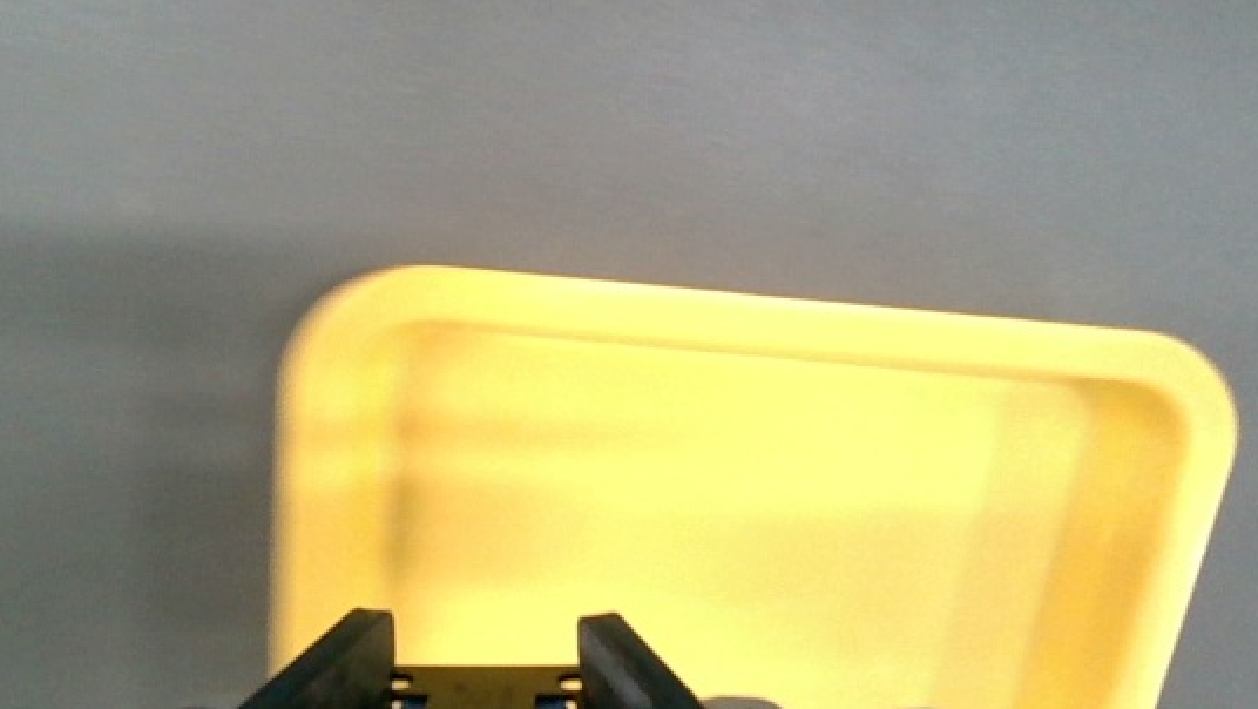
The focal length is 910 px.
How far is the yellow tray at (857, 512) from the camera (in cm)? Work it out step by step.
Real span ≈ 27.0 cm
Edge pixels: (280, 404), (1186, 602)
Apparent span = √((1186 − 280)² + (602 − 404)²) = 927 px
Distance = focal length × real span / apparent span = 910 × 27.0 / 927 = 26.5 cm
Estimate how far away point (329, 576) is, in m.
0.256
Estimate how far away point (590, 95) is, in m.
0.254
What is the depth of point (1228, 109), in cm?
26.2
